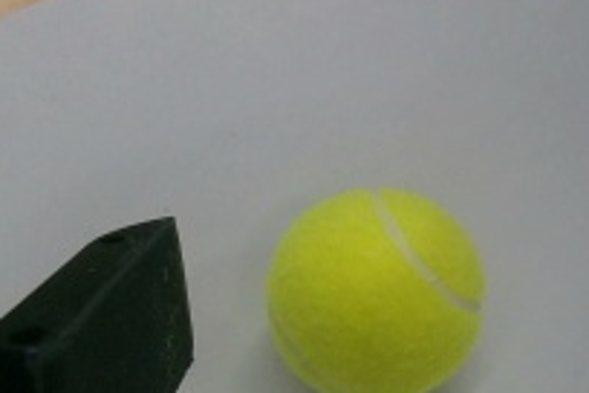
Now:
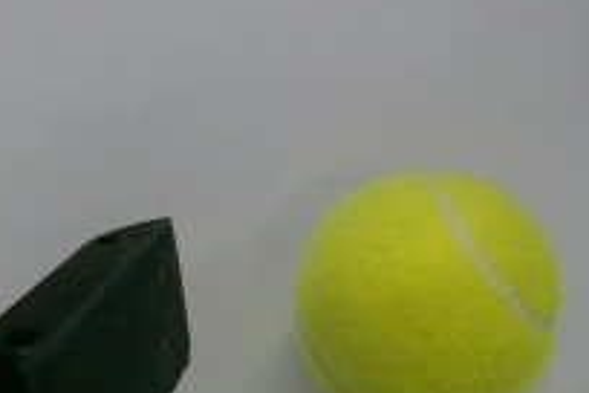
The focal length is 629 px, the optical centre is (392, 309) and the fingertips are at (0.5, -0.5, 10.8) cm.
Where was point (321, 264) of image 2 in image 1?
[286, 264]
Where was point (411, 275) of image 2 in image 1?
[356, 268]
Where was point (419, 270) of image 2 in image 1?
[363, 263]
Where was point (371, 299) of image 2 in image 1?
[325, 288]
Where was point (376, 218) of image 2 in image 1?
[328, 225]
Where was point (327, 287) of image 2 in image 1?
[291, 281]
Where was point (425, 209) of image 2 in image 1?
[367, 216]
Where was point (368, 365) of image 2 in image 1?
[325, 342]
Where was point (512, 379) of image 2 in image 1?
[443, 351]
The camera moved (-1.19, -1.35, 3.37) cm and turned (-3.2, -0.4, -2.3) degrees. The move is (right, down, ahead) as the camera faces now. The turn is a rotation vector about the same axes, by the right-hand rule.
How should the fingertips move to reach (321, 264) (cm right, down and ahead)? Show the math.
Same point in image 1: (286, 264)
Lens distortion: small
Corrected for the turn = (286, 264) rotated by (3.2, 0.4, 2.3) degrees = (293, 224)
Disparity in y = 224 - 264 = -40 px
Pixels from centre = 224 - 309 = -85 px
Depth = (focal length × move down - pixels from centre × move ahead) / disparity = (629 × (-1.35) - (-85) × 3.37) / (-40) = (-849.15 - (-286.45)) / (-40) = -562.7 / (-40) = 14.1 cm
Right of the camera = (x - centre x) × depth / focal length = (321 - 392) × 14.1 / 629 = -1.6 cm
Down from the camera = (y - centre y) × depth / focal length = (264 - 309) × 14.1 / 629 = -1.0 cm
From the fingertips = (right, down, depth) - fingertips = (-1.6, -1.0, 14.1) - (0.5, -0.5, 10.8) = (-2.1, -0.5, 3.3) cm
If I closed now, would that point be between the fingertips? no
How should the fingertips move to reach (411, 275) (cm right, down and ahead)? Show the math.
Same point in image 1: (356, 268)
Lens distortion: small
Corrected for the turn = (356, 268) rotated by (3.2, 0.4, 2.3) degrees = (363, 231)
Disparity in x = 363 - 411 = -48 px
Pixels from centre = 363 - 392 = -29 px
Depth = (focal length × move right - pixels from centre × move ahead) / disparity = (629 × (-1.19) - (-29) × 3.37) / (-48) = (-748.51 - (-97.73)) / (-48) = -650.78 / (-48) = 13.6 cm
Right of the camera = (x - centre x) × depth / focal length = (411 - 392) × 13.6 / 629 = 0.4 cm
Down from the camera = (y - centre y) × depth / focal length = (275 - 309) × 13.6 / 629 = -0.7 cm
From the fingertips = (right, down, depth) - fingertips = (0.4, -0.7, 13.6) - (0.5, -0.5, 10.8) = (-0.1, -0.2, 2.8) cm
If I closed now, would that point be between the fingertips? no
